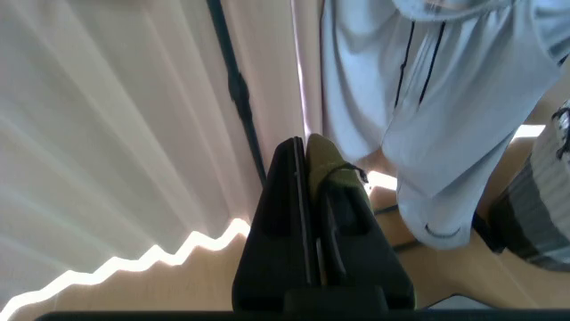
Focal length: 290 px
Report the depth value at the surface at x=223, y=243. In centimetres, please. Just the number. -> 112.0
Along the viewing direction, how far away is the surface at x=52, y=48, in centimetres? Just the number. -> 46.4
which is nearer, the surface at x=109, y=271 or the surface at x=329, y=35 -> surface at x=329, y=35
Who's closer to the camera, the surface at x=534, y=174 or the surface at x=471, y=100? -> surface at x=471, y=100
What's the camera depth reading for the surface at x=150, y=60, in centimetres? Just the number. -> 52.6
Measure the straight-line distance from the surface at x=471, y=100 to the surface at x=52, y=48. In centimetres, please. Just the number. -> 66.6
